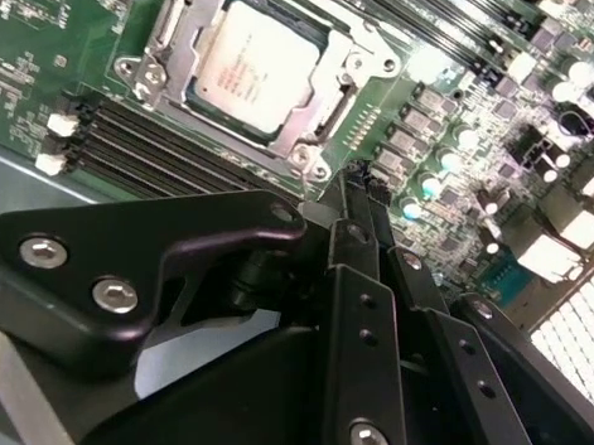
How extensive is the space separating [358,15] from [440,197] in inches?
3.55

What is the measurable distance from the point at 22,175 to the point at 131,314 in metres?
0.191

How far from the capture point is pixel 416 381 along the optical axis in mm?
89

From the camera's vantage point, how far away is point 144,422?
0.062 m

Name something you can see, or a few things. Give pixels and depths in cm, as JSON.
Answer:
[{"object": "green board", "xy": [30, 4], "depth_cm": 20.2}, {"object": "cpu cover", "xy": [351, 56], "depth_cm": 19.8}]

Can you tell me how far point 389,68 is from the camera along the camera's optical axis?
20.5cm

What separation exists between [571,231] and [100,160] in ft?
0.693

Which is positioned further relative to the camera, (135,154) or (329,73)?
(135,154)

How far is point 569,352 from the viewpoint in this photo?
0.655 feet

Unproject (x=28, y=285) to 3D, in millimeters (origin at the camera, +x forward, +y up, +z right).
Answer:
(67, -8, -35)

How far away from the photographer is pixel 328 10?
7.63 inches

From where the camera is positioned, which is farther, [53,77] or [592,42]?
[53,77]

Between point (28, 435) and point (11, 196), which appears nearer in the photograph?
point (28, 435)

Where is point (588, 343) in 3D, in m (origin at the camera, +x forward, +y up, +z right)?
(0.193, -0.049, 0.117)

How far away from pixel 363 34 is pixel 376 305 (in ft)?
0.455

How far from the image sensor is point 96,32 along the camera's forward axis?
206 millimetres

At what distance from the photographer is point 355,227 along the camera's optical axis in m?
0.124

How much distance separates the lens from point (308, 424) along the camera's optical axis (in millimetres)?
68
